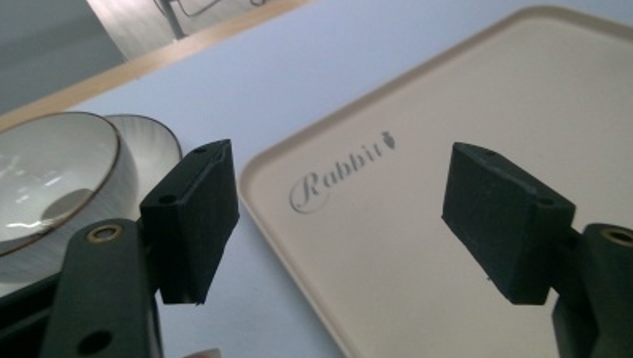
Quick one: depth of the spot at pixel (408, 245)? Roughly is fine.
The camera sees the spot at pixel (408, 245) at a depth of 9 in.

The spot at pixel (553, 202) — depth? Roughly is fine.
Along the camera's viewing axis, the spot at pixel (553, 202) is 3 in out.

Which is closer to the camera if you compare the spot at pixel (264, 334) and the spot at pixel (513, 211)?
In the depth comparison of the spot at pixel (264, 334) and the spot at pixel (513, 211), the closer one is the spot at pixel (513, 211).

